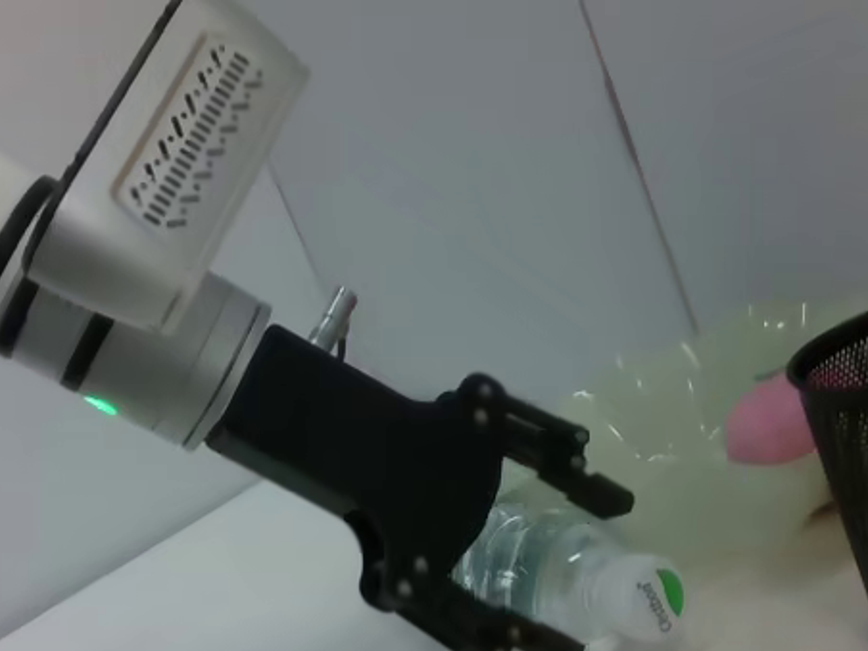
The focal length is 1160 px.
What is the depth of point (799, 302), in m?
0.614
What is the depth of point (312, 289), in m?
1.001
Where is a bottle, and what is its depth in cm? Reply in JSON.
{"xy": [550, 567], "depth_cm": 43.7}
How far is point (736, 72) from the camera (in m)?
0.574
